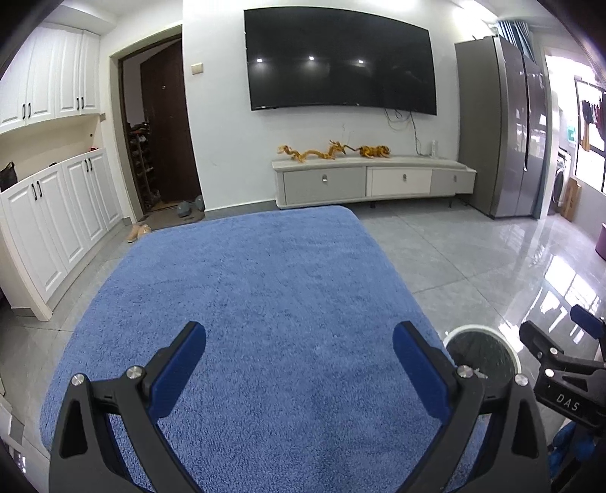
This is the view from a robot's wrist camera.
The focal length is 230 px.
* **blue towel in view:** yes
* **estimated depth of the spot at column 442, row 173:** 158 centimeters
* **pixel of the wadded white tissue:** not found
